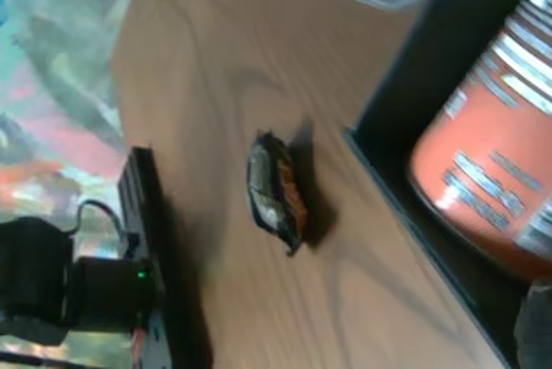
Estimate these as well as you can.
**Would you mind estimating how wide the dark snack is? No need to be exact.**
3 centimeters

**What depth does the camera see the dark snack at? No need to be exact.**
35 centimeters

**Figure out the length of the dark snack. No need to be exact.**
8 centimeters

